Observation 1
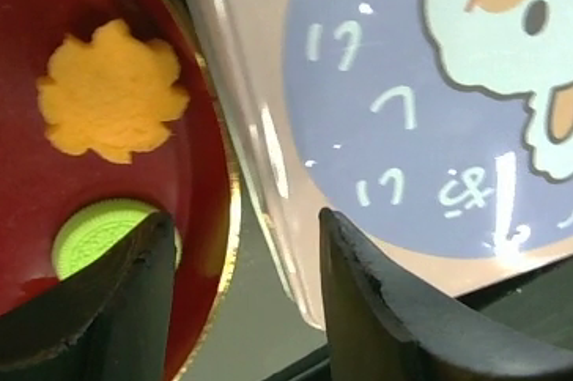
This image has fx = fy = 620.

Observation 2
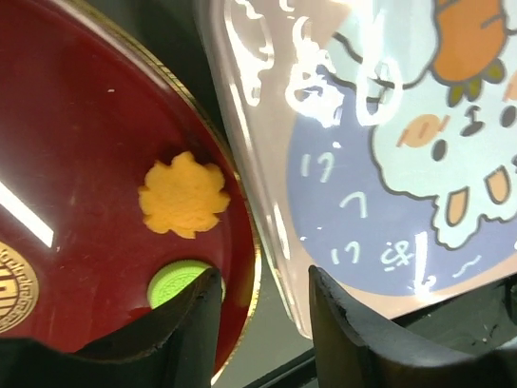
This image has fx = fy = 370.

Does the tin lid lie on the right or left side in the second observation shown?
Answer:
right
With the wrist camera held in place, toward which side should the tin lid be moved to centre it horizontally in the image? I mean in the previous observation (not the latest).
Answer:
left
